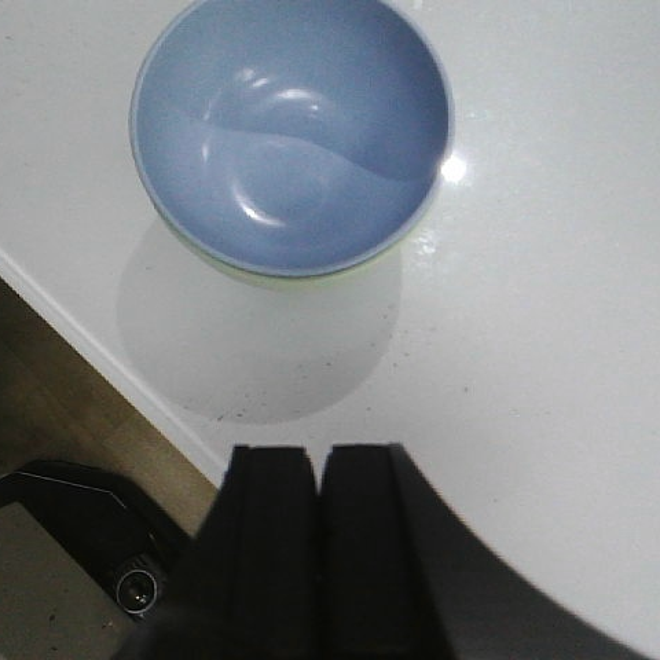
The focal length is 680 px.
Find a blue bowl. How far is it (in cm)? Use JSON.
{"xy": [290, 117], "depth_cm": 34.2}
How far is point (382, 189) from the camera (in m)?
0.323
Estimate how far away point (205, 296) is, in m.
0.337
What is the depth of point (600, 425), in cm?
31.5
